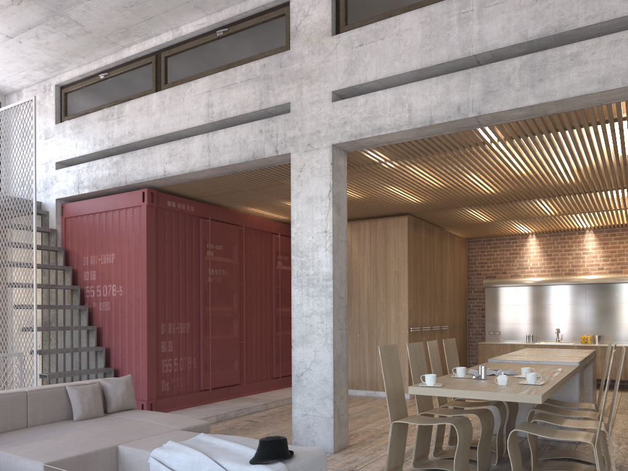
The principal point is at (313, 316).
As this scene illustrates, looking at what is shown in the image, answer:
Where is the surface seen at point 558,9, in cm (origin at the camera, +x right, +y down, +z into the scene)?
(205, -257, 451)

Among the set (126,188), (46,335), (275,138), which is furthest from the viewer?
(46,335)

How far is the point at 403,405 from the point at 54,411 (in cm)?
324

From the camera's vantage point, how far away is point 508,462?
5305 mm

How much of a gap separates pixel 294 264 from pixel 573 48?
3.23 m

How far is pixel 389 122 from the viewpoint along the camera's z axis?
5.31 m

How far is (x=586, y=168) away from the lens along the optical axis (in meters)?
6.63

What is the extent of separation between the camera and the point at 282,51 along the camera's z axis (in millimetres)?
6073

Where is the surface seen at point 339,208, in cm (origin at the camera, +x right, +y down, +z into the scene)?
(27, -116, 578)

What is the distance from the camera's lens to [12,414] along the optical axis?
4678 millimetres

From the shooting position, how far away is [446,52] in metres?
5.01

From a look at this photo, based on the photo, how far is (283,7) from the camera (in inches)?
240

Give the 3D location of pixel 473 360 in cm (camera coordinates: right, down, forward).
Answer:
(378, 105, 1271)

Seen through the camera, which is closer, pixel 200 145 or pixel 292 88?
pixel 292 88

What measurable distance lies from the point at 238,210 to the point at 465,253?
583 centimetres

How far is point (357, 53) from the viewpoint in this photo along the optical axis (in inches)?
216

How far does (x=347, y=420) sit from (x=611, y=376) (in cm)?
688

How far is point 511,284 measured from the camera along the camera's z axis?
11667 mm

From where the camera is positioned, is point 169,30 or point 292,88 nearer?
point 292,88

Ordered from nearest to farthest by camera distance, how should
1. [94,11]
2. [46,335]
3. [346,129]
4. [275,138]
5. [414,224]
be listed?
[346,129]
[275,138]
[94,11]
[46,335]
[414,224]

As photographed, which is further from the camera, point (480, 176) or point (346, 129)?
point (480, 176)

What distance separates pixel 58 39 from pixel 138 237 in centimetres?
277

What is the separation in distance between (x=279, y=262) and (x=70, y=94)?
13.8ft
